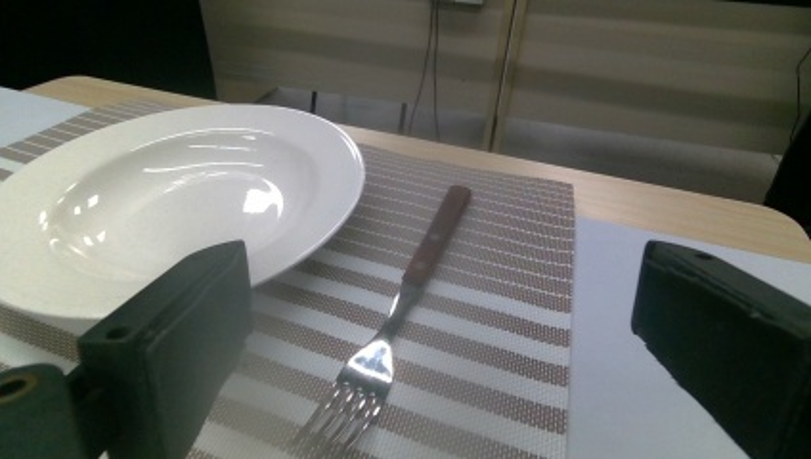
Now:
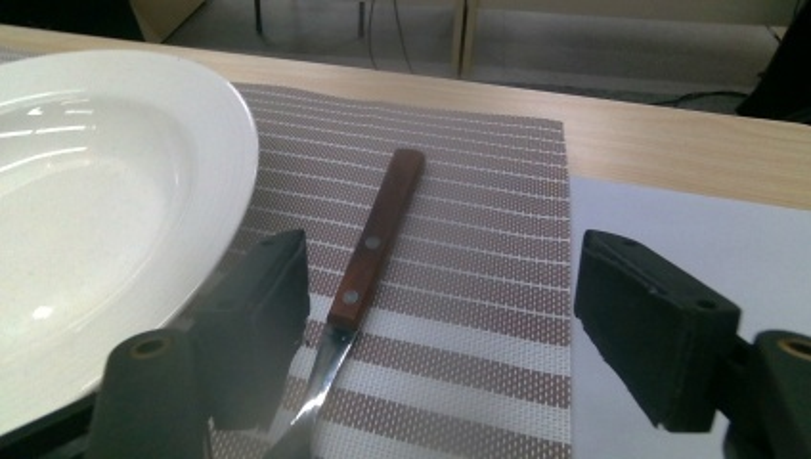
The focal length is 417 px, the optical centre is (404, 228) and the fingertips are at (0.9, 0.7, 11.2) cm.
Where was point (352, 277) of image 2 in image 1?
[421, 255]
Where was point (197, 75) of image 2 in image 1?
[322, 125]
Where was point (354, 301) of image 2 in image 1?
[422, 268]
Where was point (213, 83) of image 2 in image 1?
[333, 130]
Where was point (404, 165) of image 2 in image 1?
[456, 196]
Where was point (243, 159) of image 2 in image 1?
[353, 178]
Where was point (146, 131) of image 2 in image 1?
[280, 157]
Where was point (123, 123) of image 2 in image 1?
[263, 151]
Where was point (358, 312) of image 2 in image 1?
[423, 277]
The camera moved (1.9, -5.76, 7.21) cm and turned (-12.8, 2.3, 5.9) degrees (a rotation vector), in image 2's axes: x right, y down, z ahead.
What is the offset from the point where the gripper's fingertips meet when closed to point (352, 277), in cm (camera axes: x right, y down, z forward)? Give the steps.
Match in image 1: (421, 255)
Lens distortion: small
With the camera's turn undone = (421, 255) rotated by (12.8, -2.3, -5.9) degrees = (402, 160)
Parallax in y = 160 - 277 = -117 px
Pixels from centre = 160 - 228 = -68 px
Depth = (focal length * move down - pixels from centre * move ahead) / parallax = (417 * (-5.76) - (-68) * 7.21) / (-117) = (-2401.92 - (-490.28)) / (-117) = -1911.64 / (-117) = 16.3 cm
Right of the camera = (x - centre x) * depth / focal length = (352 - 404) * 16.3 / 417 = -2.0 cm
Down from the camera = (y - centre y) * depth / focal length = (277 - 228) * 16.3 / 417 = 1.9 cm
From the fingertips = (right, down, depth) - fingertips = (-2.0, 1.9, 16.3) - (0.9, 0.7, 11.2) = (-2.9, 1.2, 5.1) cm
Between the fingers? no
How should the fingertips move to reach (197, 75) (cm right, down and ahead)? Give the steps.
Match in image 1: (322, 125)
Lens distortion: small
With the camera's turn undone = (322, 125) rotated by (12.8, -2.3, -5.9) degrees = (280, 28)
Parallax in x = 280 - 197 = 83 px
Pixels from centre = 280 - 404 = -124 px
Depth = (focal length * move right - pixels from centre * move ahead) / parallax = (417 * 1.9 - (-124) * 7.21) / 83 = (792.3 - (-894.04)) / 83 = 1686.34 / 83 = 20.3 cm
Right of the camera = (x - centre x) * depth / focal length = (197 - 404) * 20.3 / 417 = -10.1 cm
Down from the camera = (y - centre y) * depth / focal length = (75 - 228) * 20.3 / 417 = -7.4 cm
From the fingertips = (right, down, depth) - fingertips = (-10.1, -7.4, 20.3) - (0.9, 0.7, 11.2) = (-11.0, -8.1, 9.1) cm
Between the fingers? no
